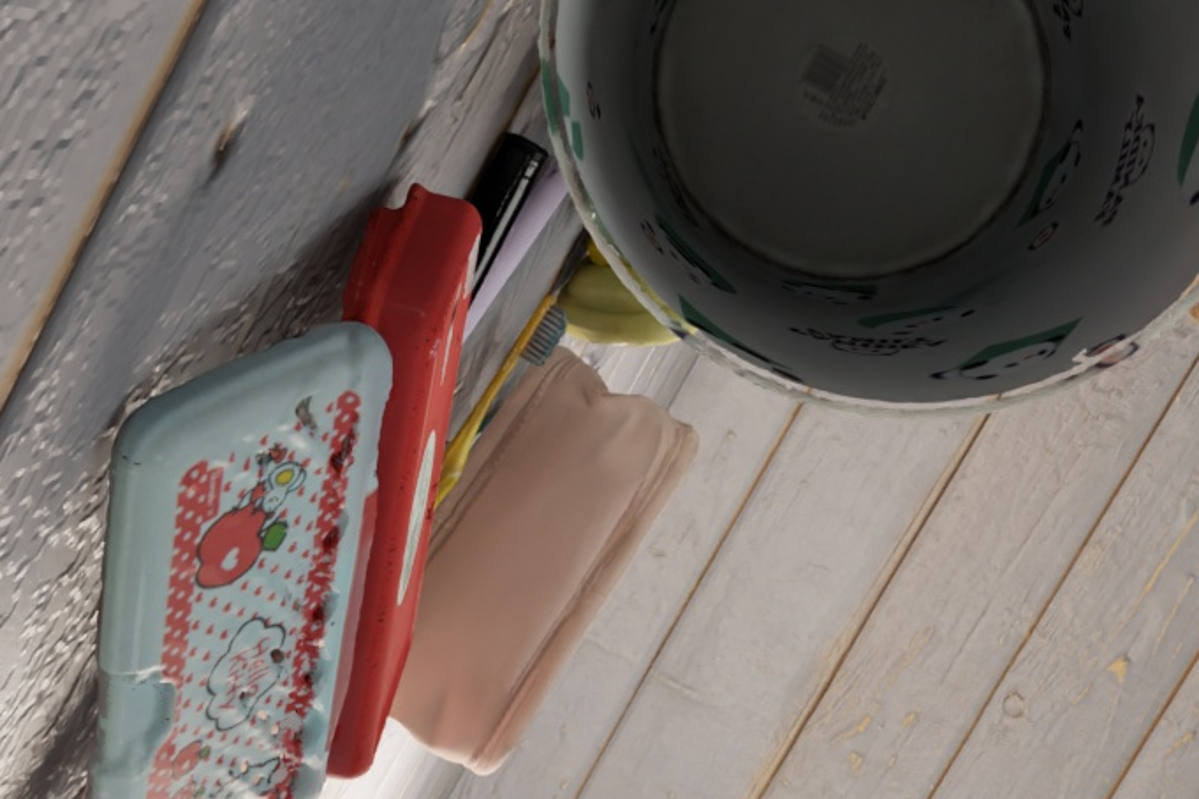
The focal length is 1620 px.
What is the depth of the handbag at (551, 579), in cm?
83.5
